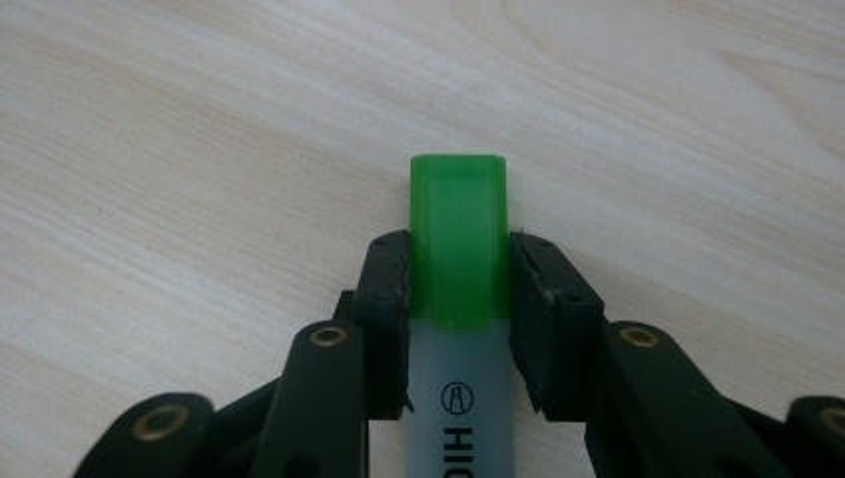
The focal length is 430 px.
Width of the green cap please. A rough figure will do. Reply in plain English. The real-world width of the green cap is close to 2cm.
distance from camera to the green-capped highlighter? A rough figure will do. Reply in plain English. Measured from the camera, the green-capped highlighter is 9cm away.
Measure longest side of the green cap. A rough figure will do. Reply in plain English. In real life, the green cap is about 4cm long.
How far from the green-capped highlighter at column 459, row 387 is the green cap at column 459, row 194? A rough figure will do. Reply in plain English. The estimated distance from the green-capped highlighter at column 459, row 387 to the green cap at column 459, row 194 is 4cm.
Camera distance of the green cap? A rough figure will do. Reply in plain English. The image puts the green cap at a depth of 9cm.
